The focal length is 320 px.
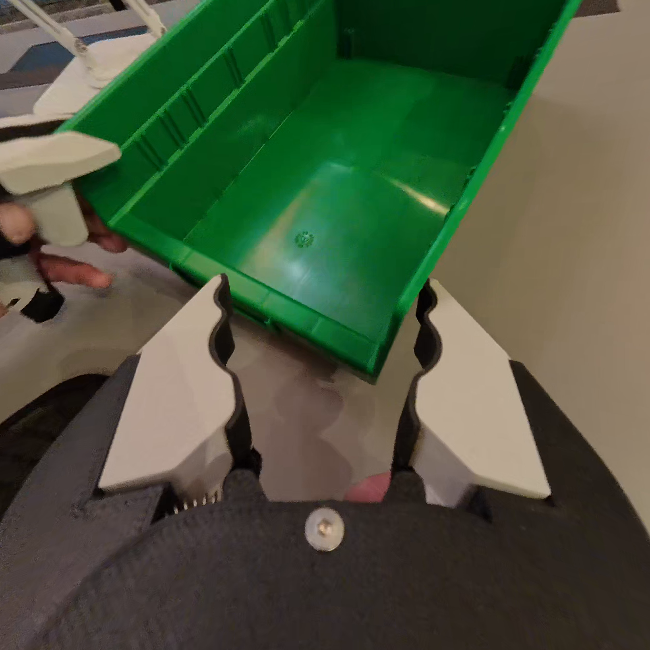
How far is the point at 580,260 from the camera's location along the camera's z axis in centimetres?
19.7

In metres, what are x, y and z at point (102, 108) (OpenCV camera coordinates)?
(-0.127, -0.124, 0.175)

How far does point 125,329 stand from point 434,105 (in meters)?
0.315

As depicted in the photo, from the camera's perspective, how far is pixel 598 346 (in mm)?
178

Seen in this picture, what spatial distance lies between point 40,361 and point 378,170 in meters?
0.312

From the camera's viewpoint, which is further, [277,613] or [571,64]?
[571,64]

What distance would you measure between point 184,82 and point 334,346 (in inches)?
8.05

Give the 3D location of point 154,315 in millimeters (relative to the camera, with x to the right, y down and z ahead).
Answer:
(-135, -9, 252)

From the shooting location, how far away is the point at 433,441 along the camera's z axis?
0.226 feet

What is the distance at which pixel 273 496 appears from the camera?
185mm

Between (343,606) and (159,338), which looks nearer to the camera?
(343,606)

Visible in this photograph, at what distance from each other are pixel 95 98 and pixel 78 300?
16.9 centimetres

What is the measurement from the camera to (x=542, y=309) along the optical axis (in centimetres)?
19.1

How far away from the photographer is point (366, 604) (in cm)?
4.4

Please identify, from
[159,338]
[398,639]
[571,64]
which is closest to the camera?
[398,639]

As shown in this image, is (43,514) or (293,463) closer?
(43,514)

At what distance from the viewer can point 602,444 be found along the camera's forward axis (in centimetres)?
16.2

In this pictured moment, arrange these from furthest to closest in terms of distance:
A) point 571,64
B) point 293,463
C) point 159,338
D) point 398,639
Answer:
point 571,64 → point 293,463 → point 159,338 → point 398,639

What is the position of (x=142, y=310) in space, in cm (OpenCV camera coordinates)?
(-14.7, -1.3, 25.6)

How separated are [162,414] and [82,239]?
7.21 inches

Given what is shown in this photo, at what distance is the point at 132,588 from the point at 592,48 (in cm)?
42.6

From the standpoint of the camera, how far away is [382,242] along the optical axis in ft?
0.745

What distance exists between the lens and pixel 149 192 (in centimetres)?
21.4
